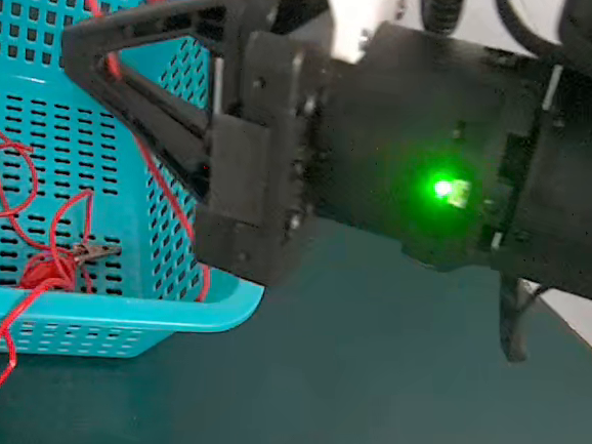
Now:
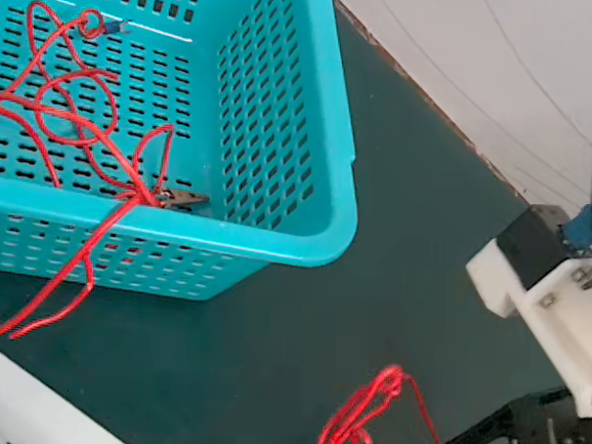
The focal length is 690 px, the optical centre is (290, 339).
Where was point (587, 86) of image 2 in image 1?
hidden
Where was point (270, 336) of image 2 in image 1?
[203, 385]
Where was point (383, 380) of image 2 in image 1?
hidden
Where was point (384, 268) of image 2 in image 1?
[316, 304]
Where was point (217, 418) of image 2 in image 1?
out of view
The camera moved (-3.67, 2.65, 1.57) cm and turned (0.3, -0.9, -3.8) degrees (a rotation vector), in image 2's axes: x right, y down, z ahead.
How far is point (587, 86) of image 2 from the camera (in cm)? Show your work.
Same point in image 1: hidden, so can't triangulate
Depth by eye: about 55.5 cm
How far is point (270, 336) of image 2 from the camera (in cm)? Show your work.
Same point in image 1: (203, 385)
Lens distortion: small
Corrected for the turn = (203, 385) rotated by (-0.3, 0.9, 3.8) degrees = (211, 383)
Shift in x = 211 - 270 = -59 px
Pixels from centre = 211 - 290 = -79 px
Depth = (focal length * move right - pixels from centre * move ahead) / shift = (690 * (-3.67) - (-79) * 1.57) / (-59) = (-2532.3 - (-124.03)) / (-59) = -2408.27 / (-59) = 40.8 cm
